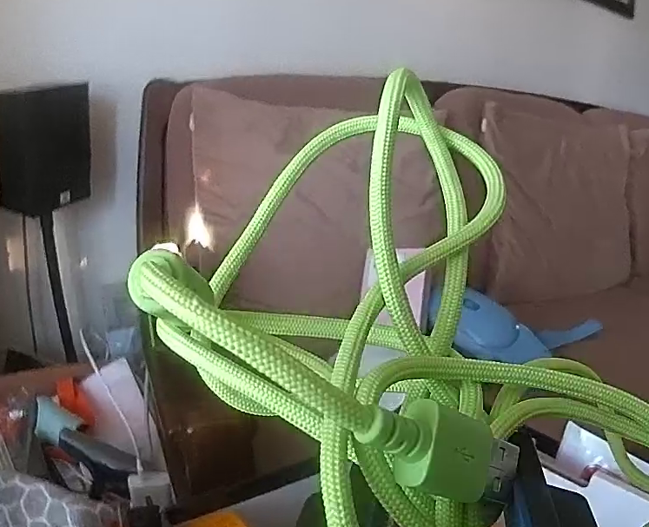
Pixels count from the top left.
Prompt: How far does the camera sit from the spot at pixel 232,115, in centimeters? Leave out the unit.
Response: 96.6

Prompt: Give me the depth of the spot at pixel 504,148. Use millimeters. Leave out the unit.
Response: 1231

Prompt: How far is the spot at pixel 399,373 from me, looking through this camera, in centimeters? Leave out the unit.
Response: 9.7

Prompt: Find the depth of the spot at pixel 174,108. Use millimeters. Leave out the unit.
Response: 1000

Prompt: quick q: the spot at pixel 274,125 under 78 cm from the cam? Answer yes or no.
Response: no

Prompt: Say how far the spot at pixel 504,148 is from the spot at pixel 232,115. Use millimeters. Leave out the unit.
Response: 659

